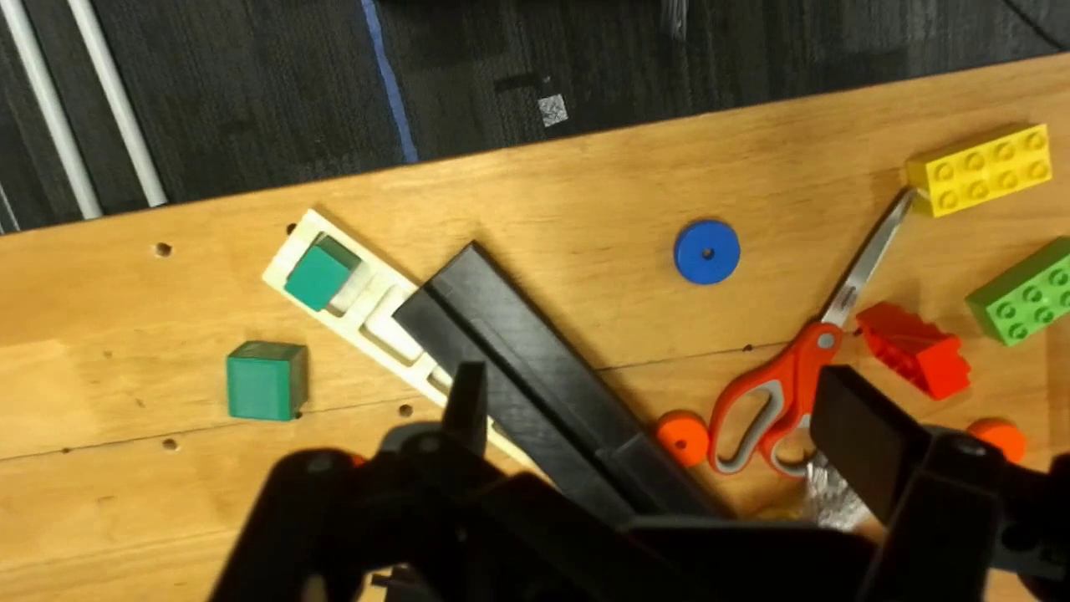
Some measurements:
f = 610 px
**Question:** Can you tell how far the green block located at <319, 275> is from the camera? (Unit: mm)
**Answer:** 340 millimeters

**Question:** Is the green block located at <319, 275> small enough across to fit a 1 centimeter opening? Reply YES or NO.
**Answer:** NO

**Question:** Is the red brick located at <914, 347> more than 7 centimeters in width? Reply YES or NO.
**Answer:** NO

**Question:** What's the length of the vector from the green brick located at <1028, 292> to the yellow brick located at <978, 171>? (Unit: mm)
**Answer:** 80 millimeters

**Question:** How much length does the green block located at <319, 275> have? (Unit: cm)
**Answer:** 3.9 centimeters

